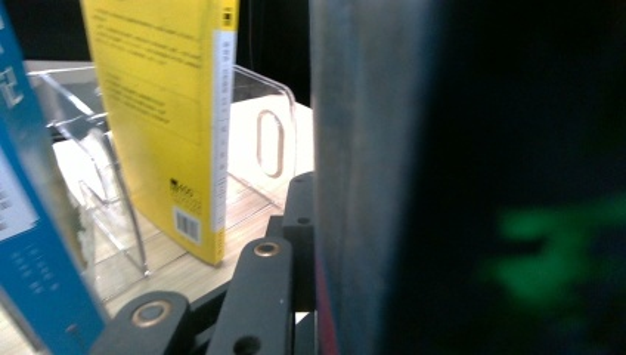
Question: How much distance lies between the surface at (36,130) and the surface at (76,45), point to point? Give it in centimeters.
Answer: approx 77 centimeters

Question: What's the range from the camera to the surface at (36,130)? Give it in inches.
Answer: 10 inches, roughly.

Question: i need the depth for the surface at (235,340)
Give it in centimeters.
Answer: About 6 centimeters.

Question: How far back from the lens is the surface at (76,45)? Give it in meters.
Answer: About 0.83 meters.

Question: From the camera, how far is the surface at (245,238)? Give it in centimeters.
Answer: I'd say 34 centimeters.

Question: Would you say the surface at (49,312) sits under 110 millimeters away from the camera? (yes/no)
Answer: no

